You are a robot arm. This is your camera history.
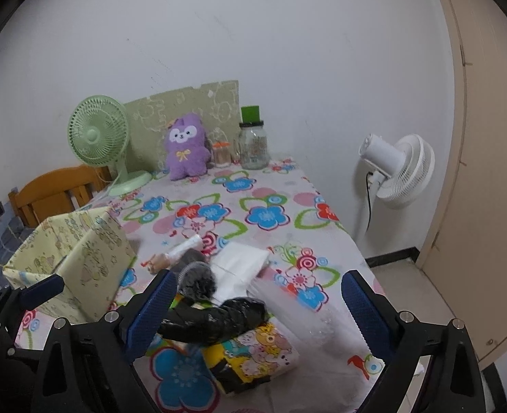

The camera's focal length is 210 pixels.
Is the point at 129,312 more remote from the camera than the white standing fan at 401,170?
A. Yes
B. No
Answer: B. No
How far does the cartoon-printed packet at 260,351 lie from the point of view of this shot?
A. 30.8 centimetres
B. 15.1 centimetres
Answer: B. 15.1 centimetres
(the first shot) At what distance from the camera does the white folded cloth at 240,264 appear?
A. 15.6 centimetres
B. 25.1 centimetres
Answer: B. 25.1 centimetres
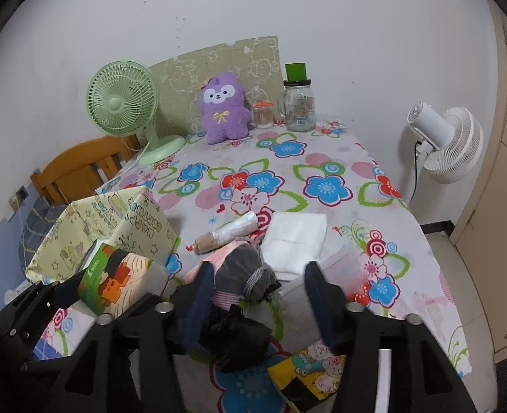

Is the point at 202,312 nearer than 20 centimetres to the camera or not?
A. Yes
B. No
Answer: A. Yes
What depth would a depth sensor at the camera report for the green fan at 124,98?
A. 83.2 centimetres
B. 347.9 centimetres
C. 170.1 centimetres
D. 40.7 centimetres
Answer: D. 40.7 centimetres
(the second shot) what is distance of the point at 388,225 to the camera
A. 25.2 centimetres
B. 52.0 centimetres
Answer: A. 25.2 centimetres
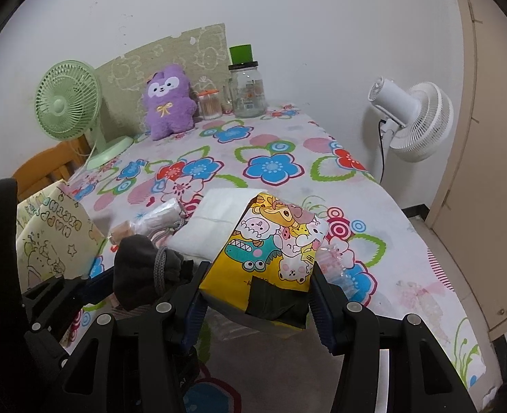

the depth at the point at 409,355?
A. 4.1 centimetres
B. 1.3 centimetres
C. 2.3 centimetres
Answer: A. 4.1 centimetres
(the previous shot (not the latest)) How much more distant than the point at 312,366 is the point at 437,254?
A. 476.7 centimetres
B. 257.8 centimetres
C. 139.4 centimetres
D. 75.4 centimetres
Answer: D. 75.4 centimetres
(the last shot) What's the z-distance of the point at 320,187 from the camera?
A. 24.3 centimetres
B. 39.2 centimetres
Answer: A. 24.3 centimetres
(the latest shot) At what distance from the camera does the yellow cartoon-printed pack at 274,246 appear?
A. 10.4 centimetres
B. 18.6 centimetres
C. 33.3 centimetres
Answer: A. 10.4 centimetres
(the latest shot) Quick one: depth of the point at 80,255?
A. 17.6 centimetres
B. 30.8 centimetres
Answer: A. 17.6 centimetres
